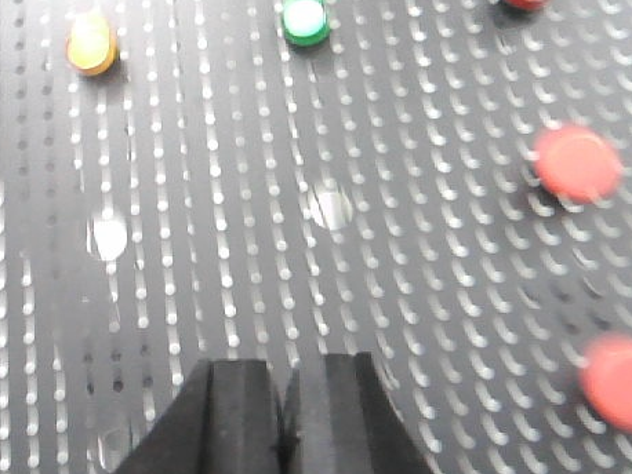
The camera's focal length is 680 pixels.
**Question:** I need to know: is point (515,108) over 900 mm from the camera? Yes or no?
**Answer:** No

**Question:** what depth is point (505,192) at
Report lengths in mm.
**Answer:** 363 mm

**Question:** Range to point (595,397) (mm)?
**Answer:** 325 mm

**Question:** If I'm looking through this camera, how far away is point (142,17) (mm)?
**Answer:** 421 mm

